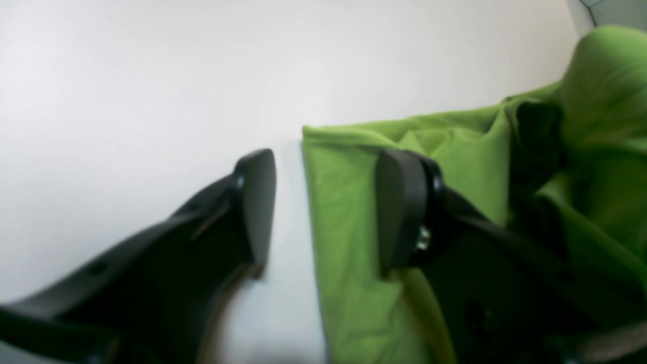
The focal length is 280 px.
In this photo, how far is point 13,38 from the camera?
0.273 ft
